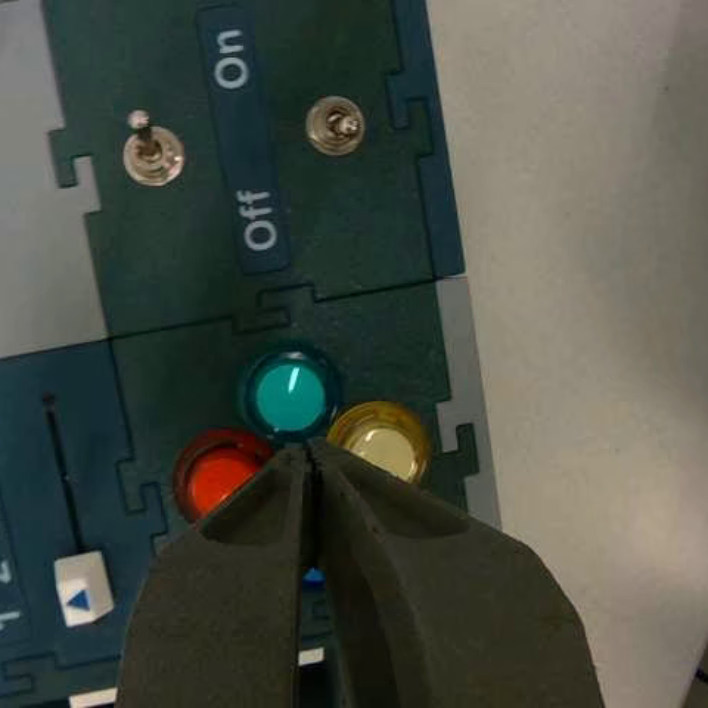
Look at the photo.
> Is the green button at pixel (291, 394) too wide for the jaws at an opening of 3.1 cm?
A. No
B. Yes
A. No
> The spot occupied by the red button at pixel (226, 456) is where the green button at pixel (291, 394) needs to end up; what move in the camera's left/right, up/down and forward/back directions gets it there? I need it in cm. Round it.
left: 2 cm / down: 2 cm / forward: 0 cm
